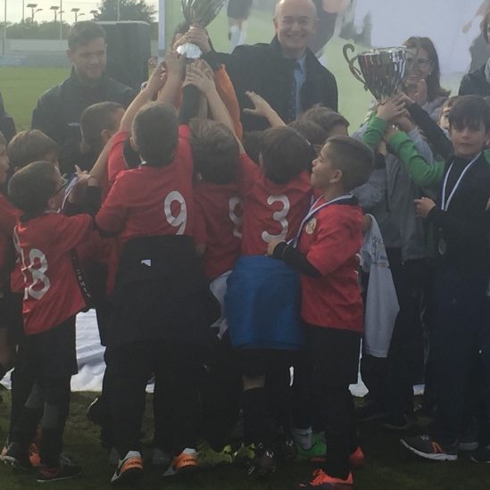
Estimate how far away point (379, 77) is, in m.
4.121
